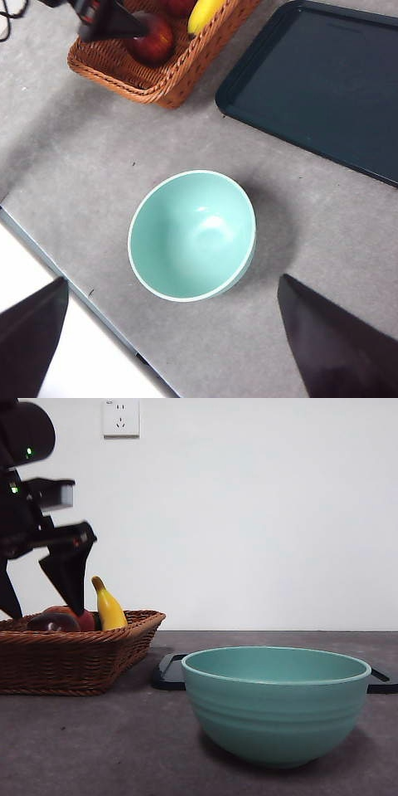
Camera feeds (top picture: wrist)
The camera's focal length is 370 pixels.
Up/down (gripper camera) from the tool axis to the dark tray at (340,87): Up
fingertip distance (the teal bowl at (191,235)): 26.0 centimeters
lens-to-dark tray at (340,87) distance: 37.3 centimeters
